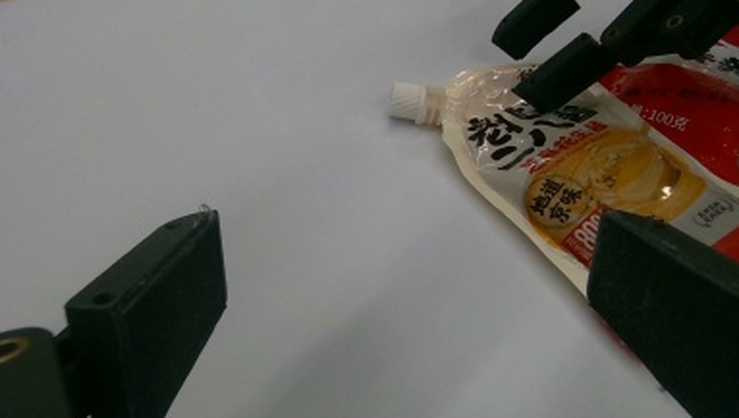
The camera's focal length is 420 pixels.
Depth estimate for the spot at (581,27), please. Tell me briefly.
Somewhere near 10.9 inches.
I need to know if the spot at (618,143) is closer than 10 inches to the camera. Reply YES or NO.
YES
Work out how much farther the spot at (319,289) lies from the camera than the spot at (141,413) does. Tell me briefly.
3.9 inches, approximately.
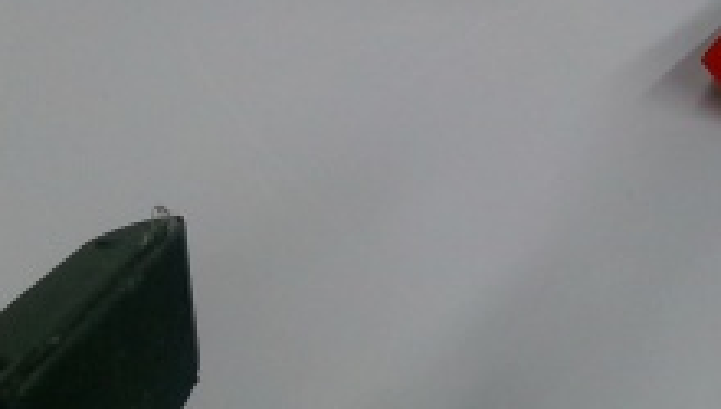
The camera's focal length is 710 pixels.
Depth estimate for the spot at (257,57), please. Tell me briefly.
Somewhere near 10.2 inches.
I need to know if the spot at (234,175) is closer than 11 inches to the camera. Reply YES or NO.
YES
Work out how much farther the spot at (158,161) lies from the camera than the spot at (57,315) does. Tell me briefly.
6.1 inches, approximately.
